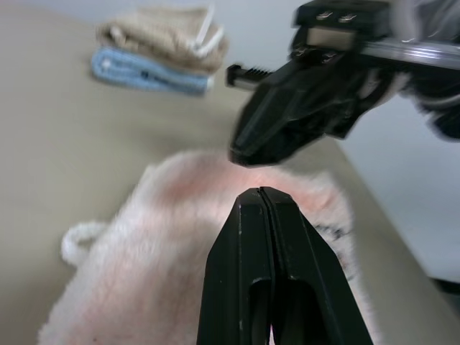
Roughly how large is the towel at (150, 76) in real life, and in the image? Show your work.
Real span ≈ 14.0 cm
Edges: (92, 59), (205, 92)
Span in pixels = sqrt((205 - 92)^2 + (92 - 59)^2) = 118 px
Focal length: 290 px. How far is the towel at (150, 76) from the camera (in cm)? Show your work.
Distance from the camera = focal length * real span / span in pixels = 290 * 14.0 / 118 = 34.4 cm
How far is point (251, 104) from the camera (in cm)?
11.6
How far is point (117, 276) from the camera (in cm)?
12.8
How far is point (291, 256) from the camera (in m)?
0.062
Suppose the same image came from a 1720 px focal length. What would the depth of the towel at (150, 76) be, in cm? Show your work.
Distance from the camera = focal length * real span / span in pixels = 1720 * 14.0 / 118 = 204.1 cm
